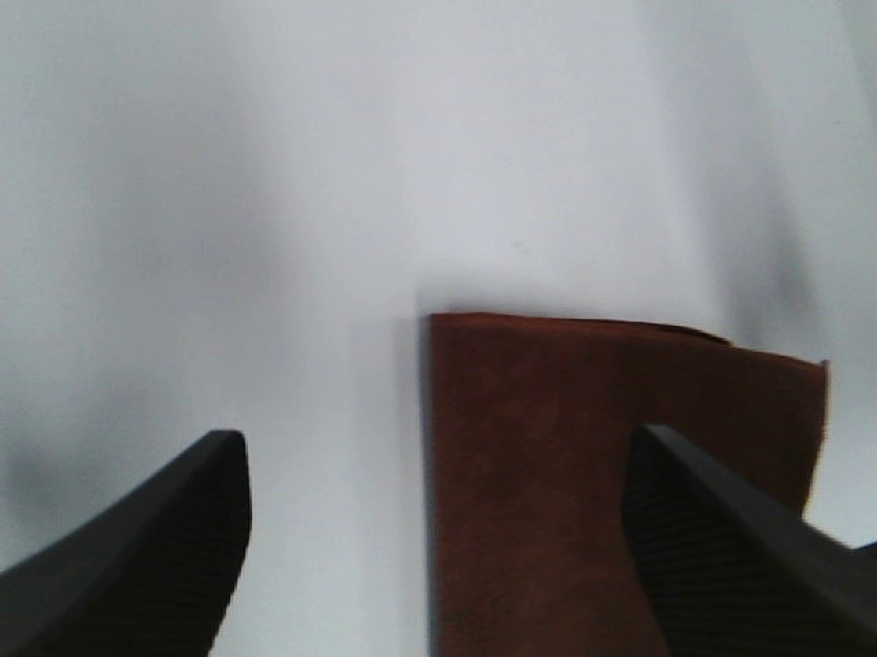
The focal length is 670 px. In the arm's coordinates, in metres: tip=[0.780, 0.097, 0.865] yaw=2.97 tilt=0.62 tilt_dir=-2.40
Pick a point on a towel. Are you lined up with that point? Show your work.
Towel: at (603, 481)
Where the gripper would land, going straight down: (276, 424)
Gap right in the image ~ 0.140 m
Gap up in the image ~ -0.025 m
Image right, in the arm's axes = (cos(yaw), sin(yaw)) = (cos(2.97), sin(2.97)) = (-0.985, 0.171)
Image up, in the arm's axes = (-sin(yaw), cos(yaw)) = (-0.171, -0.985)
Move = gap right * image right + gap up * image up = 0.140 * (-0.985, 0.171) + (-0.025) * (-0.171, -0.985) = (-0.134, 0.049) m
Goal = tip + move = (0.780, 0.097) + (-0.134, 0.049) = (0.646, 0.146) m
Length of the move = sqrt((-0.134)**2 + 0.049**2) = 0.143 m
Lined up (within 0.02 m)? 0.143 >= 0.02, so no
